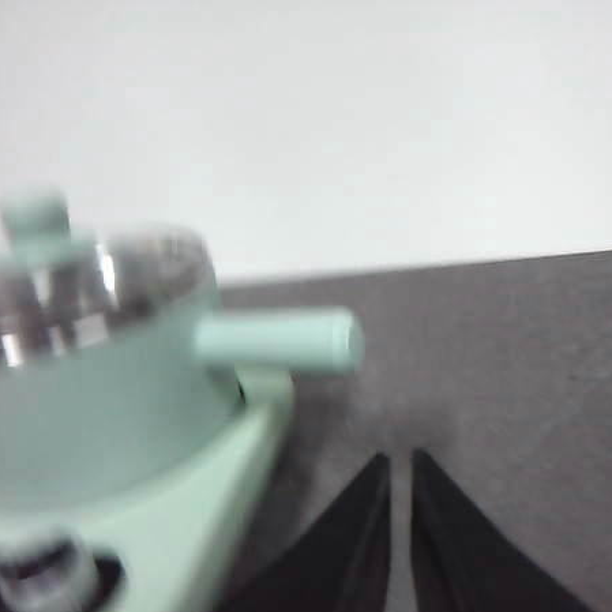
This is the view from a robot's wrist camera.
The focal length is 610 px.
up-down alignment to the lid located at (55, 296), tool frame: Down by 3.1 centimetres.
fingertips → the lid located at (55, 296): 27.3 centimetres.
